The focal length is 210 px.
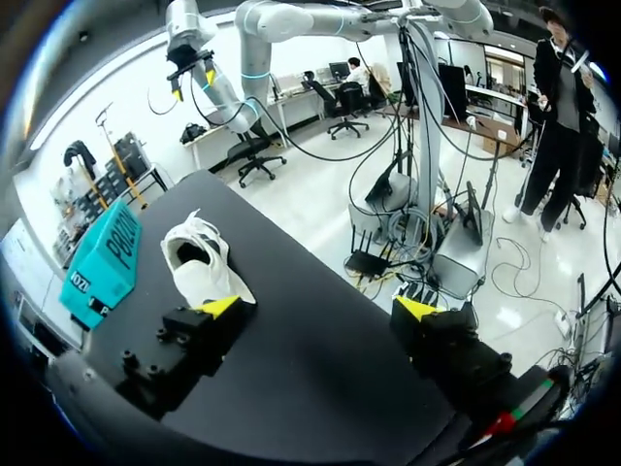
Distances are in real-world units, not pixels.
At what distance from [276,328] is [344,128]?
3.363 m

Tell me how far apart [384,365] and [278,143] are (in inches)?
134.19

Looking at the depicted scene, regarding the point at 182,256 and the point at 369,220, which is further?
the point at 369,220

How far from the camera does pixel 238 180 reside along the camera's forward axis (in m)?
2.555

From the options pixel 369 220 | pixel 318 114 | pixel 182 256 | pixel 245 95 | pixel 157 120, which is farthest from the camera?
pixel 318 114

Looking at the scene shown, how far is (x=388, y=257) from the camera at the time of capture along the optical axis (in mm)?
1027

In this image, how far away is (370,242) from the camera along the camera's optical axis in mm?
1133

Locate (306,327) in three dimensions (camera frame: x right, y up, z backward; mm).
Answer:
(-11, -128, -243)

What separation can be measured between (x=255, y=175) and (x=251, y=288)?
8.137 feet

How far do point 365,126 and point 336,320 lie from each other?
3.334m

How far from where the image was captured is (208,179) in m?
0.755

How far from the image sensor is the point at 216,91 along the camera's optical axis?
0.511 m

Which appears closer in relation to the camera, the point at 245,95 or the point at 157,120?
the point at 245,95

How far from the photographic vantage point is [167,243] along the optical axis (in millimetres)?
243

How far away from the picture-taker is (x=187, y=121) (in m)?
2.323

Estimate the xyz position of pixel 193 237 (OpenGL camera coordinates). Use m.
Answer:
(-0.180, -0.013, -0.267)

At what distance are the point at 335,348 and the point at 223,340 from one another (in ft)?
0.589

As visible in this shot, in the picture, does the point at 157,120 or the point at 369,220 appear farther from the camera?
the point at 157,120

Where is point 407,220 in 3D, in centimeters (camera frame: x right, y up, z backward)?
(48.4, 4.1, -99.8)

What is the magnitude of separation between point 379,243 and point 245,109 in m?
0.946

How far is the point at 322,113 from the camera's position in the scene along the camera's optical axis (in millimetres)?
3648

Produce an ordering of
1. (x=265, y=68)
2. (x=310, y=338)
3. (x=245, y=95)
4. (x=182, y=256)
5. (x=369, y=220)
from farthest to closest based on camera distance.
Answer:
(x=369, y=220) > (x=245, y=95) > (x=265, y=68) > (x=182, y=256) > (x=310, y=338)

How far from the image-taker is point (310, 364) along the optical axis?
0.671 ft
